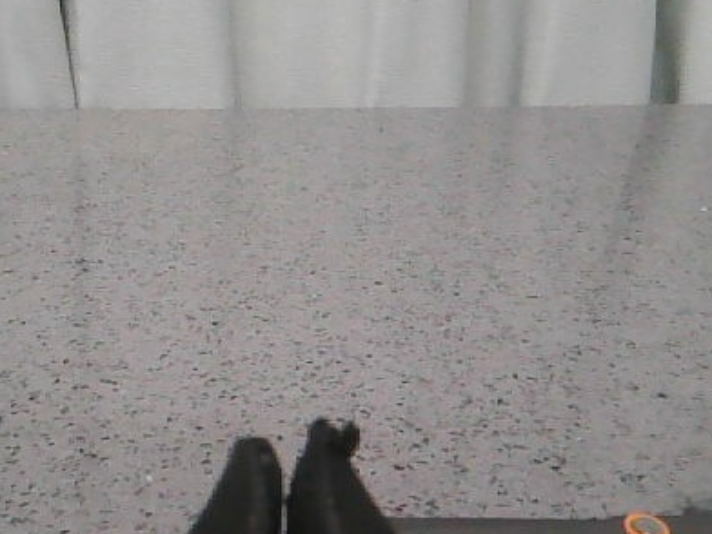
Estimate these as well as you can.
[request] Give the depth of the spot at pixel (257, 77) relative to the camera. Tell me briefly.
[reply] 61.2 cm or so.
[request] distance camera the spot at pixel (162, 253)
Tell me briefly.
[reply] About 39.0 cm.
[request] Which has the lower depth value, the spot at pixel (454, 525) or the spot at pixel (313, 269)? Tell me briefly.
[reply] Should be the spot at pixel (454, 525).
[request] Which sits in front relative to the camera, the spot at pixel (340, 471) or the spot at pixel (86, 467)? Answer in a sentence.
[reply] The spot at pixel (340, 471) is in front.
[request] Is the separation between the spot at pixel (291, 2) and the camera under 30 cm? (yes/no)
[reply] No
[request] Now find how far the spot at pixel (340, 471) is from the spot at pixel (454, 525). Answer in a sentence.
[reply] That's roughly 14.3 cm.
